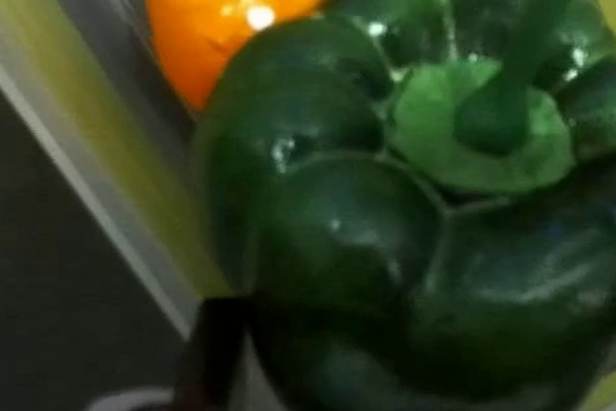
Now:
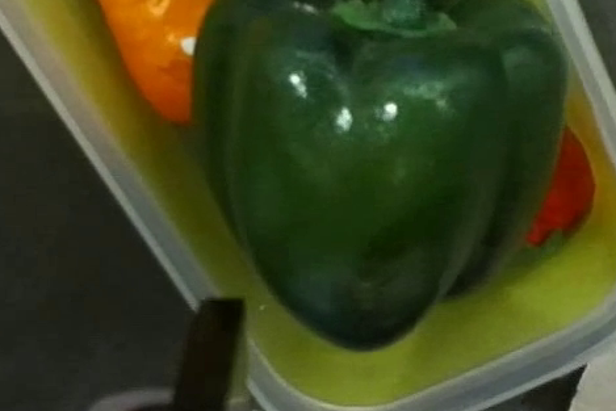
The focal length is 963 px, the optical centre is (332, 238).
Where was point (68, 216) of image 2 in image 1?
[25, 276]
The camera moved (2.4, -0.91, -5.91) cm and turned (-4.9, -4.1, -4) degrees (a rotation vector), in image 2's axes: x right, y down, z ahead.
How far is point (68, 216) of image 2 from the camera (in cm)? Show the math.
In image 1: (25, 276)
Lens distortion: small
With the camera's turn undone = (25, 276) rotated by (4.9, 4.1, 4) degrees = (100, 175)
Disparity in y = 175 − 216 = -41 px
Pixels from centre = 175 − 238 = -63 px
Depth = (focal length × move down − pixels from centre × move ahead) / disparity = (963 × (-0.91) − (-63) × (-5.91)) / (-41) = (-876.33 − 372.33) / (-41) = -1248.66 / (-41) = 30.5 cm
